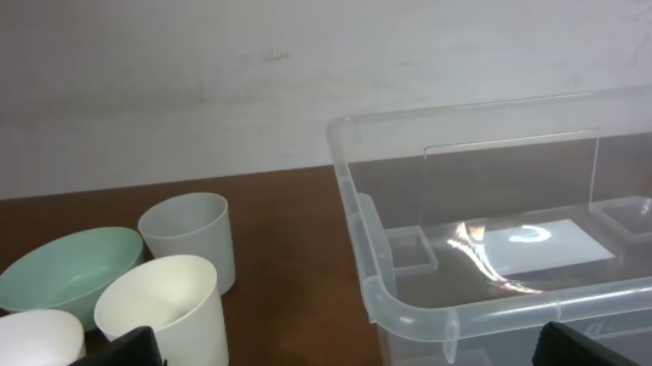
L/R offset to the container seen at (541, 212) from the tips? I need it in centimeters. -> 21.7 cm right
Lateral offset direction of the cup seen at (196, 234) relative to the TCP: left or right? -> left
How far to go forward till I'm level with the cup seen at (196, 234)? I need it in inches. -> about 8.3 in
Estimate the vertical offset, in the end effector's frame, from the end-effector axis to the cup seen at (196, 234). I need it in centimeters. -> 9.1 cm down
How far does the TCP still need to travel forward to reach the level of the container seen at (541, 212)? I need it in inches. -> about 13.1 in
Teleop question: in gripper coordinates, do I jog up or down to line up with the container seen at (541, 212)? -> down
